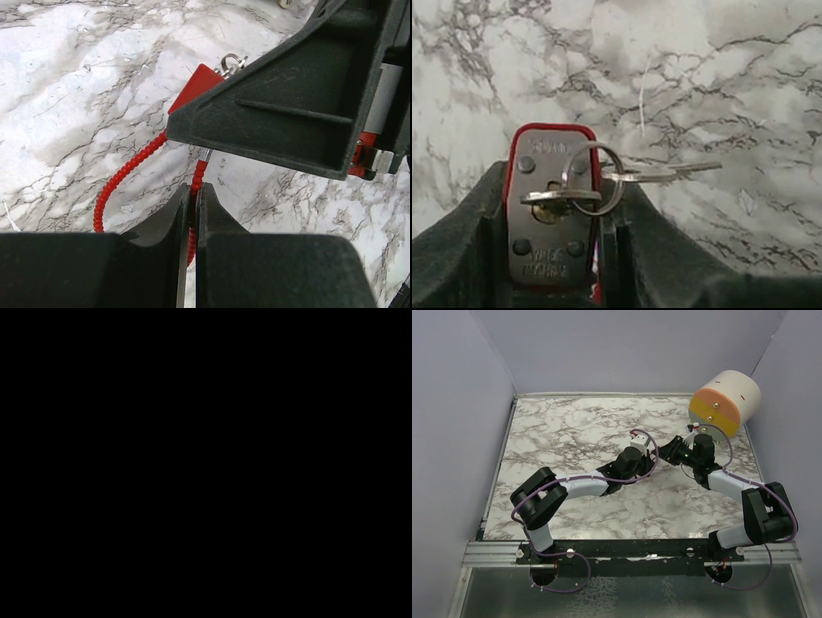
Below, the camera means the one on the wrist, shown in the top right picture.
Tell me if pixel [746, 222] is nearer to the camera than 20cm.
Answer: No
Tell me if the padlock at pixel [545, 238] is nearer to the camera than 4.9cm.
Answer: No
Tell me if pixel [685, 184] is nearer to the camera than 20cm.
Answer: No
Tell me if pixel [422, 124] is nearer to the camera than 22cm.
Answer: No
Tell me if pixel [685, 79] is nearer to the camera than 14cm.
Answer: No
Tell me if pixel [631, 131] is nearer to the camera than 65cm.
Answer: Yes
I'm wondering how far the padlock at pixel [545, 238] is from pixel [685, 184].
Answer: 17.2cm
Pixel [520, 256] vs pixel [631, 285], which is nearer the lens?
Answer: Pixel [631, 285]
